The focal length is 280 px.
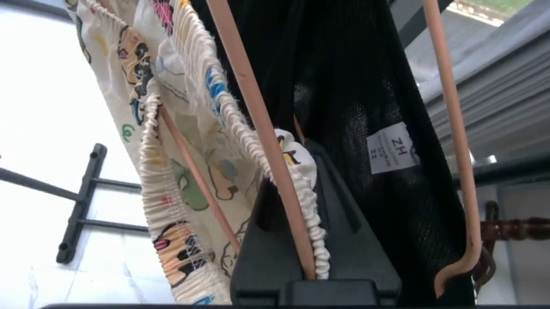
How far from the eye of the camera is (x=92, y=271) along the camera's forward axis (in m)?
0.90

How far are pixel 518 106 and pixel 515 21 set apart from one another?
282 millimetres

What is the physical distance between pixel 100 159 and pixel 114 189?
0.12 m

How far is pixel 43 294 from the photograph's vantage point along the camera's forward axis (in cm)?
85.6

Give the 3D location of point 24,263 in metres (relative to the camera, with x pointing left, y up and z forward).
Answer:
(0.786, -0.346, 0.866)

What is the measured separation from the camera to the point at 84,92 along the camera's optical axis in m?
1.04

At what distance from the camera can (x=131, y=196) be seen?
0.98 meters

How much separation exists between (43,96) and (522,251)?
2083 mm

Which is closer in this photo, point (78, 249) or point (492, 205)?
point (78, 249)

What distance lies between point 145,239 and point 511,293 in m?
1.56

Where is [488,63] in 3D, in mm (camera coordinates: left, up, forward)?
(-601, 254, 767)

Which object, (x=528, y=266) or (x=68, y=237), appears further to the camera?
(x=528, y=266)

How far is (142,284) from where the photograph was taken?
0.92m

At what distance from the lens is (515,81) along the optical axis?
778 millimetres

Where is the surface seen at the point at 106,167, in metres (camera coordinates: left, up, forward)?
(0.596, -0.047, 0.984)

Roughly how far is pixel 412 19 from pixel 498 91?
0.34 meters

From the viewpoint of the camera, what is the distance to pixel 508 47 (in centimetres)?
70.2

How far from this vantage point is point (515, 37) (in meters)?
0.68

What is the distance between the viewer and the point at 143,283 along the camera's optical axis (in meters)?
0.93

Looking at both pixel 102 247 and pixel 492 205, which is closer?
pixel 102 247

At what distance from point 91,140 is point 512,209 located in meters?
1.84
